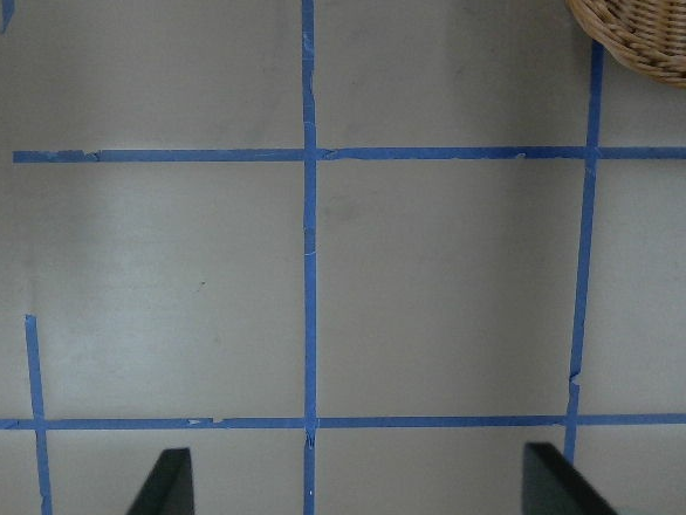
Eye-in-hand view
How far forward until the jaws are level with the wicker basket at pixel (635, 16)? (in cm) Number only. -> 29.1
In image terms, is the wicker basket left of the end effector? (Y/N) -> N.
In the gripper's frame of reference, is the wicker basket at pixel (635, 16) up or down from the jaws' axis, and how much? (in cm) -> up: 22.9
